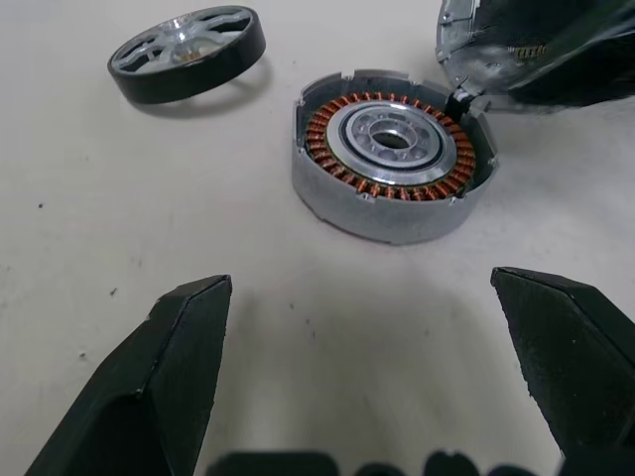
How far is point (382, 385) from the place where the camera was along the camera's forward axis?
0.122 m

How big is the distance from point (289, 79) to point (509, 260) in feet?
0.489

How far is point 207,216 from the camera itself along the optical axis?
16.0cm

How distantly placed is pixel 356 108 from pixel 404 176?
0.041 m

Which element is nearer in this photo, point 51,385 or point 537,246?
point 51,385

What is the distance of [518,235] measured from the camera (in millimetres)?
164

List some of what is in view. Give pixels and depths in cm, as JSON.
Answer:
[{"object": "housing", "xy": [393, 169], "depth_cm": 14.9}, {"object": "lid", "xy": [475, 45], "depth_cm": 15.4}]

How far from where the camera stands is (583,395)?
6.9 centimetres

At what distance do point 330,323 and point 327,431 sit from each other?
35mm

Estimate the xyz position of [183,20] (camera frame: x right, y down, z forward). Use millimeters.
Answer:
(-70, -113, 199)

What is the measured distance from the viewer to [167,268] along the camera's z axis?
0.143 metres

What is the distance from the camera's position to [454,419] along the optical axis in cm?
11.5

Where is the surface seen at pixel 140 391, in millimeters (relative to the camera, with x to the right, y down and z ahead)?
(-27, 23, 59)

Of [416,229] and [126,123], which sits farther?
[126,123]

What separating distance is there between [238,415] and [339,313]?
0.046 meters

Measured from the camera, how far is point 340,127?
0.160 metres

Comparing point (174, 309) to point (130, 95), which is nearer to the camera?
point (174, 309)

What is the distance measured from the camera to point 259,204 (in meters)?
0.167
